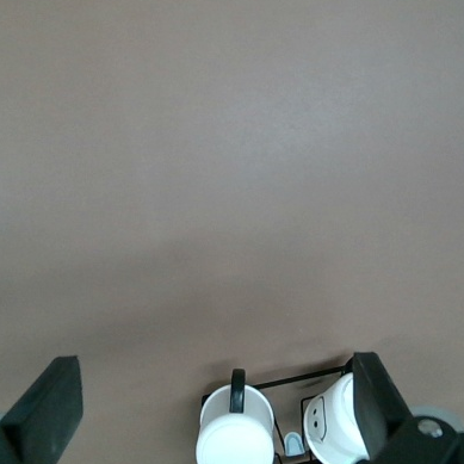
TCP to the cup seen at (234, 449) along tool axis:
317 mm.
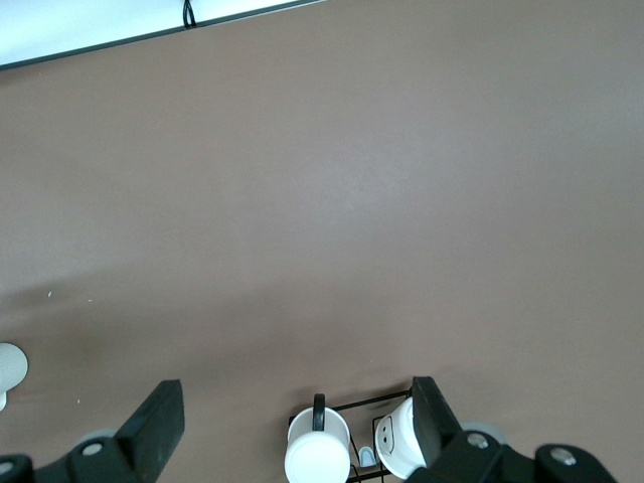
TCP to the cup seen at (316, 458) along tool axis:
319 mm.
